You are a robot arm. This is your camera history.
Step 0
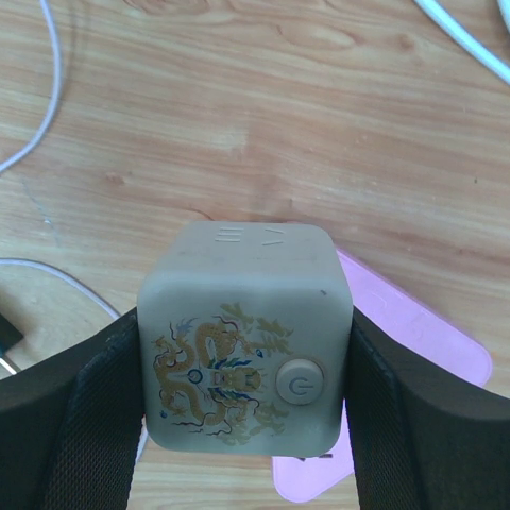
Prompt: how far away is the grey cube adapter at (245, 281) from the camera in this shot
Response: around 11.0 cm

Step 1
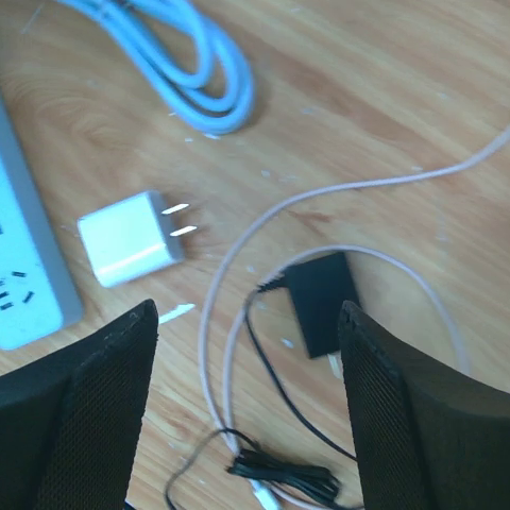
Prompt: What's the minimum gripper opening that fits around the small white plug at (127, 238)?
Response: around 5.0 cm

